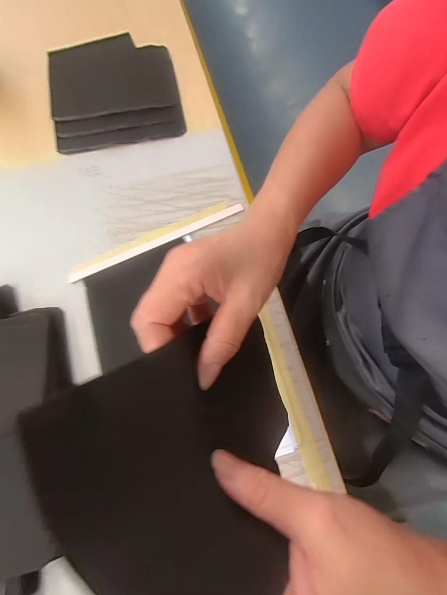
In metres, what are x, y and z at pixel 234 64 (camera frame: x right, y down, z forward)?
(0.058, -1.198, 1.420)

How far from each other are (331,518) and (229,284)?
134mm

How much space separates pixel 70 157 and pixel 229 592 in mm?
438

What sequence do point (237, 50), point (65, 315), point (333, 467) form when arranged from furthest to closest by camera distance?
point (237, 50) > point (65, 315) > point (333, 467)

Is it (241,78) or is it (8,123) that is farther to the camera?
(241,78)

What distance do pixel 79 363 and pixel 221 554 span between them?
8.96 inches

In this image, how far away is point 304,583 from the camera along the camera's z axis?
12.9 cm

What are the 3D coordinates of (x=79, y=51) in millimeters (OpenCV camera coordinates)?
(-204, -349, 391)

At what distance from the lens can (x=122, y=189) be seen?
34.7 centimetres

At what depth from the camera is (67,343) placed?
0.978ft

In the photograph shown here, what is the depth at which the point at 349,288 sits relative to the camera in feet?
1.138

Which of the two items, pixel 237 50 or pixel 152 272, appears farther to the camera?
pixel 237 50

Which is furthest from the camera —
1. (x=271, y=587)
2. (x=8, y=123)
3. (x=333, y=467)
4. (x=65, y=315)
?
(x=8, y=123)

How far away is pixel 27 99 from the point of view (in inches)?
15.86

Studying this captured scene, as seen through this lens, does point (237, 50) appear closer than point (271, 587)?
No

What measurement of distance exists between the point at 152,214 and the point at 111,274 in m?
0.090

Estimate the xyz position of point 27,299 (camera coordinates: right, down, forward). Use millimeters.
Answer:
(-220, 2, 311)

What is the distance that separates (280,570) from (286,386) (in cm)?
16.6

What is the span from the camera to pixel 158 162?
1.165ft

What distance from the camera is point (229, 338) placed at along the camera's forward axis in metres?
0.172

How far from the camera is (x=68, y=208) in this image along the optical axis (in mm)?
340

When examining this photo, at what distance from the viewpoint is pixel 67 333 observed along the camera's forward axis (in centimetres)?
30.1

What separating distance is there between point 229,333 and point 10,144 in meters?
0.425
